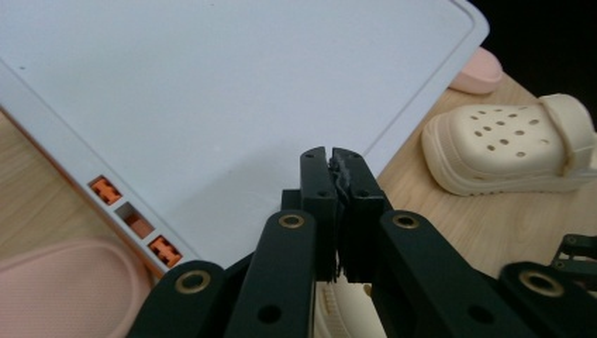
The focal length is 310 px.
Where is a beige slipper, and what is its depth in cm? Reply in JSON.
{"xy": [500, 148], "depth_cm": 31.5}
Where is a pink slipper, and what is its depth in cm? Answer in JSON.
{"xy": [75, 283], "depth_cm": 21.8}
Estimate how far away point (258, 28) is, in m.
0.145
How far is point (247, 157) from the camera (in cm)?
11.3
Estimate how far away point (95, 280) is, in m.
0.223
